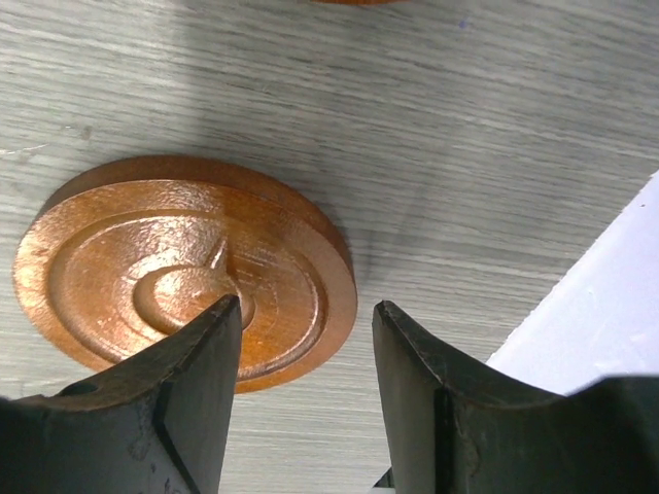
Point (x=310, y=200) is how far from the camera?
13.2 cm
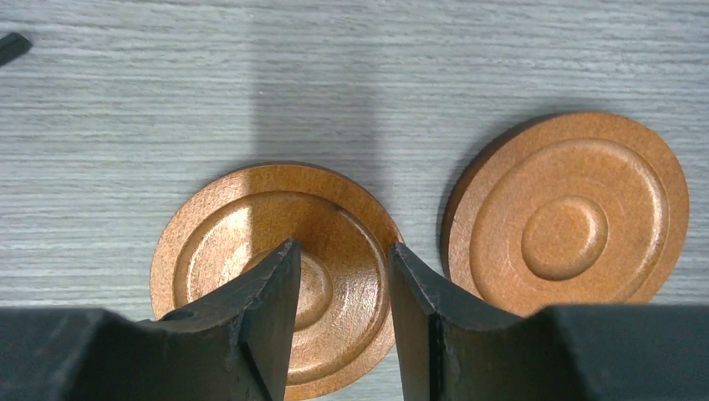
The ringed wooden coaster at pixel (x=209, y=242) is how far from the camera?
14.6 cm
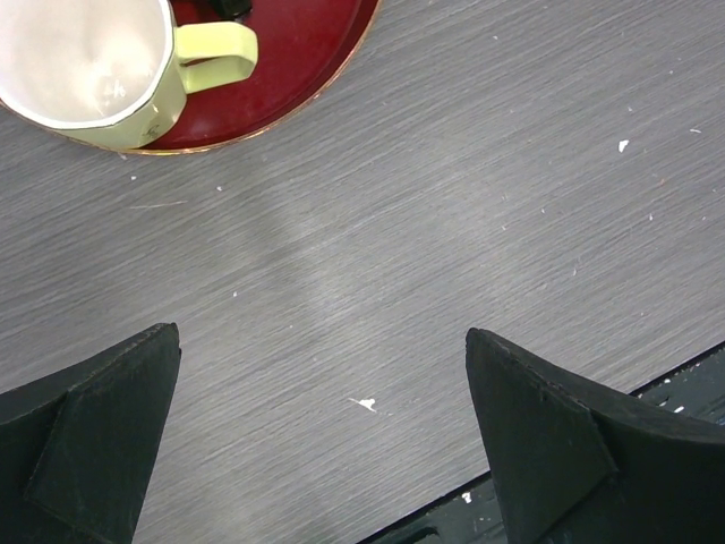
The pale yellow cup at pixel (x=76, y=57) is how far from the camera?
22.8 cm
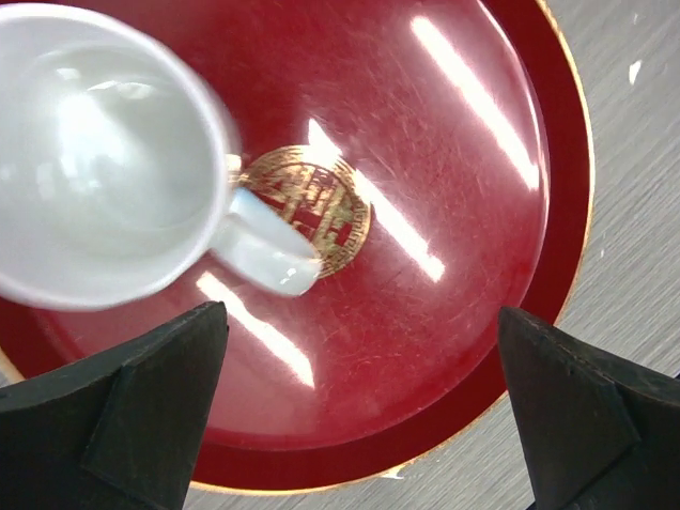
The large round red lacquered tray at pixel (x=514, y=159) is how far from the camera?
24.9 cm
